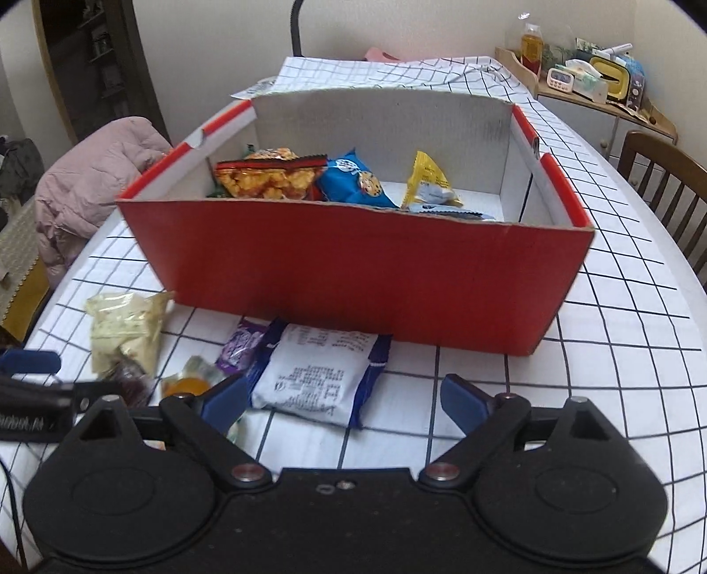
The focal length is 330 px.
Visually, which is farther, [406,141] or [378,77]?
[378,77]

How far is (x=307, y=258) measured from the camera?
0.168 m

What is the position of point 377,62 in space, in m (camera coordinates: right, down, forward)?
(0.085, -0.680, 0.756)

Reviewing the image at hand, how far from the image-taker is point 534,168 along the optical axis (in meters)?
0.192

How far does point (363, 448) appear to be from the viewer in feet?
0.566

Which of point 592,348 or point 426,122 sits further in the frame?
point 426,122

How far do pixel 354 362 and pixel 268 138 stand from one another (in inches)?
10.99

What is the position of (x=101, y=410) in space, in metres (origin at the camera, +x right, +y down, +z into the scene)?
(-0.069, 0.031, 0.069)

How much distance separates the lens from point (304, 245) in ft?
0.527

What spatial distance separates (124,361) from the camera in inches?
7.70

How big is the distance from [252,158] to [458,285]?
20.4 cm

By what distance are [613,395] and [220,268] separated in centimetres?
28.2

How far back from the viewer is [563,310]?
0.719 ft

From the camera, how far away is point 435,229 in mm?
132

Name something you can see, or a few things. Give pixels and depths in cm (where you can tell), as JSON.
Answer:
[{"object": "wooden chair", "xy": [674, 165]}, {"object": "blue cookie pack", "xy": [354, 181], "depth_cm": 27.5}, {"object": "white-and-blue packet", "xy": [316, 380], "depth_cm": 18.5}, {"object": "red box", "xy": [354, 265], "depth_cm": 16.4}, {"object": "cluttered shelf", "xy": [597, 84]}, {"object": "popcorn bag", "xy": [270, 177], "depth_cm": 25.8}]

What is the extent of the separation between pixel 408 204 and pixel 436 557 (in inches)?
11.39

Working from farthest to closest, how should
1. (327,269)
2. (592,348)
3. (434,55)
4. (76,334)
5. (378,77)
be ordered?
(434,55), (378,77), (76,334), (592,348), (327,269)

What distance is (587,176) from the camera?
1.167ft
